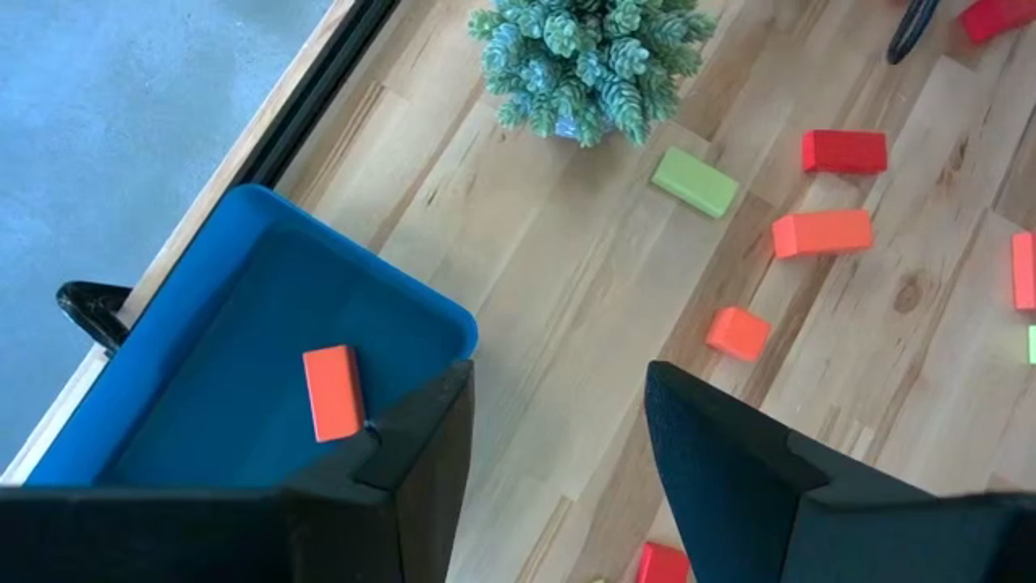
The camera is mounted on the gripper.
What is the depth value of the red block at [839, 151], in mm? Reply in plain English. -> From the viewpoint of this photo, the red block at [839, 151] is 413mm away.
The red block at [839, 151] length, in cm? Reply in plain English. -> The longest visible dimension of the red block at [839, 151] is 6.6cm.
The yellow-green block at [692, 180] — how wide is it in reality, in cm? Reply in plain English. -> The physical width of the yellow-green block at [692, 180] comes out to 3.1cm.
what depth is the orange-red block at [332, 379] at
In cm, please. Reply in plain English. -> From where the picture was taken, the orange-red block at [332, 379] is about 35.5cm away.
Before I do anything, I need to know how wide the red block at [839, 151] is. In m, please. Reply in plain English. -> For the red block at [839, 151], the width is 0.032m.
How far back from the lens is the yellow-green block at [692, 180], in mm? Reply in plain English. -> The yellow-green block at [692, 180] has a depth from the camera of 405mm.
